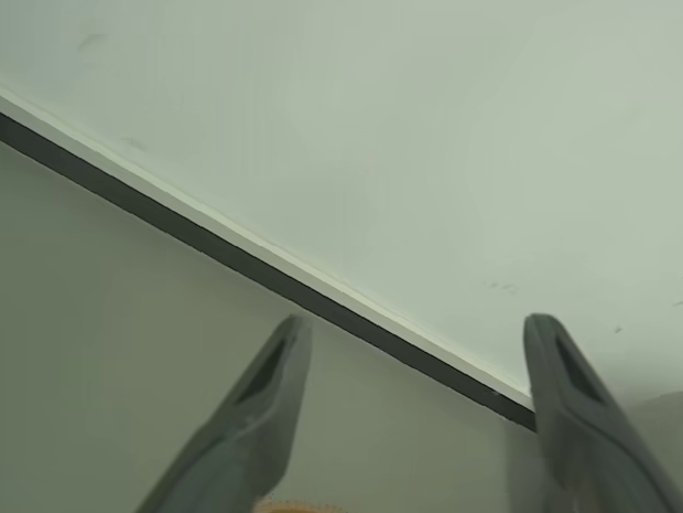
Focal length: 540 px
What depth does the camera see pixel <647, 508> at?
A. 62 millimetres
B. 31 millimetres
A.
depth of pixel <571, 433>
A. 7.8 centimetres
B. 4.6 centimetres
A.
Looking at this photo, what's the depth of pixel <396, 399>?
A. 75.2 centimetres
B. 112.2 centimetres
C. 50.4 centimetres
A.
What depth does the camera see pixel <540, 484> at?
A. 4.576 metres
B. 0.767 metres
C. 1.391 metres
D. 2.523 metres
B.
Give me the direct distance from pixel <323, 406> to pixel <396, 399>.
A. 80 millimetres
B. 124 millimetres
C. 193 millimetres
B.
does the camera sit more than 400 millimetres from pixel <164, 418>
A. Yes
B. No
A.
